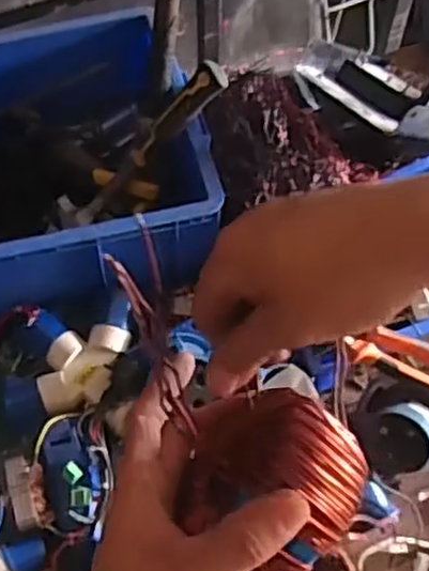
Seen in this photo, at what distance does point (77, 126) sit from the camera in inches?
41.02

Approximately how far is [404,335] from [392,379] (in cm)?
5.1

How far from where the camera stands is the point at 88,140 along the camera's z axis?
3.434ft

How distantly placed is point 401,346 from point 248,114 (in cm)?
31.4

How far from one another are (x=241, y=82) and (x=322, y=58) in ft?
0.51

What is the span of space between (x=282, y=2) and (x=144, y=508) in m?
1.35

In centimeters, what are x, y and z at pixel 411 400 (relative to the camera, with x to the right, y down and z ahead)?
(21.0, 12.4, 82.1)

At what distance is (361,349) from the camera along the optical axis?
32.44 inches

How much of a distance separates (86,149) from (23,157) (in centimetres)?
9.1

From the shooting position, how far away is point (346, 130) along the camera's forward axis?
1.06m

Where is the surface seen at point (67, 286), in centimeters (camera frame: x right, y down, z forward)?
(-17.1, 0.1, 84.8)

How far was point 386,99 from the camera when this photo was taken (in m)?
1.02

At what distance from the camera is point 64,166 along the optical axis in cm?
104.6

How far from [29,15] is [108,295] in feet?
1.49

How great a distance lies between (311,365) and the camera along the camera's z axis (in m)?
0.85

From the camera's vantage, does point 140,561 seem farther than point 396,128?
No

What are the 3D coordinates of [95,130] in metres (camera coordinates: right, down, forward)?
(-0.171, -0.222, 1.045)

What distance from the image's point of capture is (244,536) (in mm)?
288

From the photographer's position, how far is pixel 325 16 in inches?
61.26
